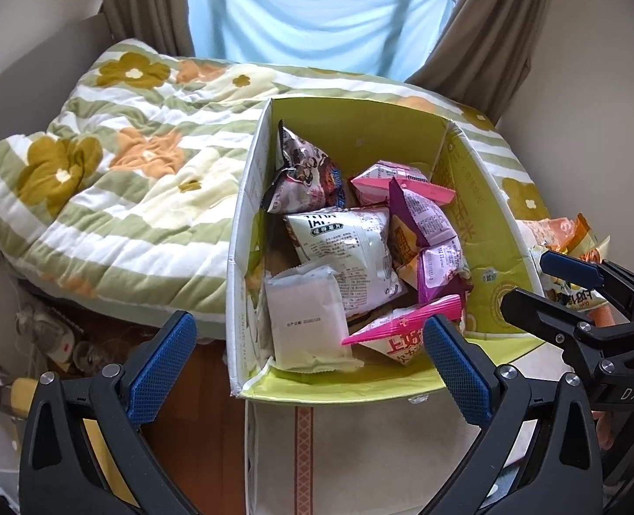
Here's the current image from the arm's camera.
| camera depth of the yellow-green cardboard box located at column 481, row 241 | 26.5 cm |
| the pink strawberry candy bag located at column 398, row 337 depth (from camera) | 21.3 cm |
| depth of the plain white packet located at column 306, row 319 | 22.3 cm |
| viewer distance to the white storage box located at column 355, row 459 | 21.0 cm |
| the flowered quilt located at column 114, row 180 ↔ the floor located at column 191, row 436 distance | 83.5 cm |
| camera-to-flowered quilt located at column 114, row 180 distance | 51.4 cm |
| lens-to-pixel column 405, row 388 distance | 15.1 cm |
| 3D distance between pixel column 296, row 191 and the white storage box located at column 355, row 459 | 27.6 cm |
